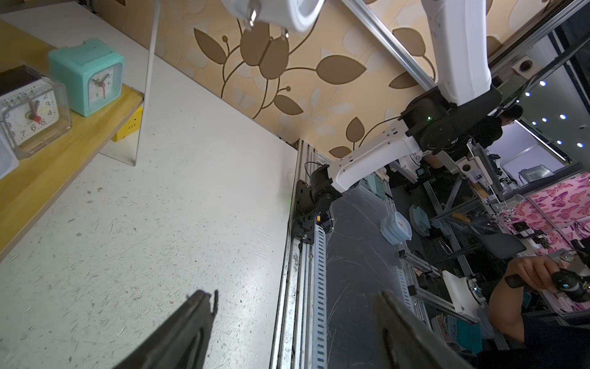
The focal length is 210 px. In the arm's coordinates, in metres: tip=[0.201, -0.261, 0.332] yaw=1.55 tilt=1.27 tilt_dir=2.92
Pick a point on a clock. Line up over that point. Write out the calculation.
Clock: at (87, 67)
Going straight down, the gripper lands at: (172, 357)
Error right in the image ≈ -0.189 m
Error up in the image ≈ 0.194 m
Image right, in the arm's axes = (cos(yaw), sin(yaw)) = (cos(1.55), sin(1.55)) = (0.021, 1.000)
Image up, in the arm's axes = (-sin(yaw), cos(yaw)) = (-1.000, 0.021)
Move = error right × image right + error up × image up = -0.189 × (0.021, 1.000) + 0.194 × (-1.000, 0.021) = (-0.198, -0.185) m
Goal = tip + move = (0.201, -0.261) + (-0.198, -0.185) = (0.003, -0.446) m
Distance to move = √((-0.198)² + (-0.185)²) = 0.271 m
Lined up before the move (within 0.02 m)? 0.271 ≥ 0.02, so no
